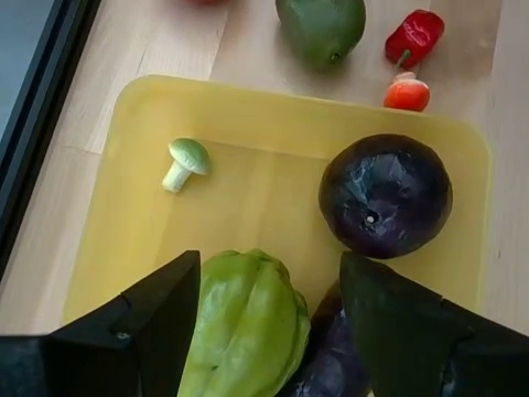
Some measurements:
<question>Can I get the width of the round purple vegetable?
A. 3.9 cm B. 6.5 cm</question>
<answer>B</answer>
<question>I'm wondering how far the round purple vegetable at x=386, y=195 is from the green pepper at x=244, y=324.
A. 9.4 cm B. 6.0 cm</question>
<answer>A</answer>
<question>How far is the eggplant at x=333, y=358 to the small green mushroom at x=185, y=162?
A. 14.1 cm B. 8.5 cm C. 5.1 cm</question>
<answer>A</answer>
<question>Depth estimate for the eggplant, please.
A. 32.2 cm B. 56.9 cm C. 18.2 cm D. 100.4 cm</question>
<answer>C</answer>
